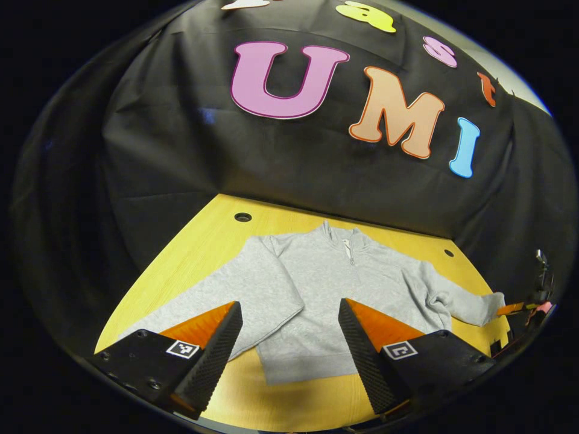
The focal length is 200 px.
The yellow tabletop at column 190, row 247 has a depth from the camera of 40 centimeters.
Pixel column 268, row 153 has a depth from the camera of 54 centimeters.
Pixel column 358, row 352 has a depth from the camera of 8 centimeters.
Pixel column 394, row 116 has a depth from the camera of 43 centimeters.
